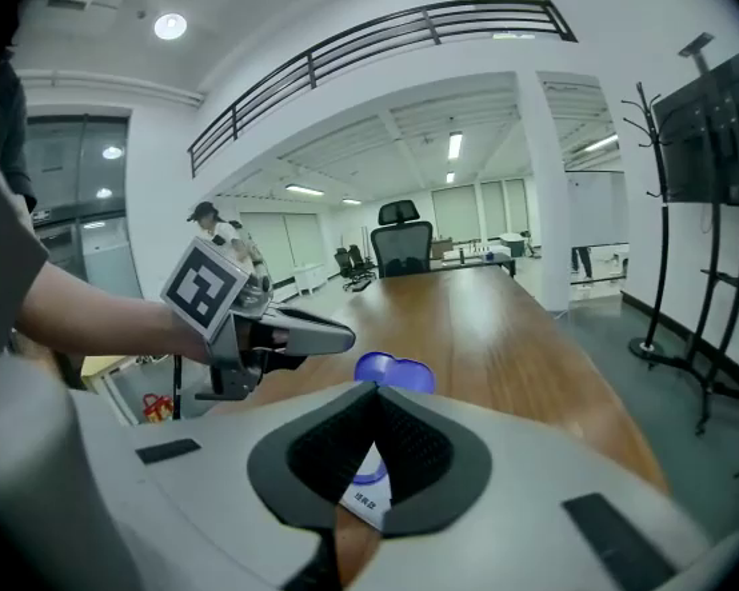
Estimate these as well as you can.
Which is nearer to us in this shot, the spot at pixel [284, 180] or the spot at pixel [296, 290]? the spot at pixel [284, 180]
Which is nearer to us in this shot, the spot at pixel [279, 268] or the spot at pixel [356, 98]? the spot at pixel [356, 98]
Which is nearer to us in this shot, the spot at pixel [370, 226] or the spot at pixel [334, 367]? the spot at pixel [334, 367]
What distance is the spot at pixel [244, 136] from the camera at? 6.8 feet
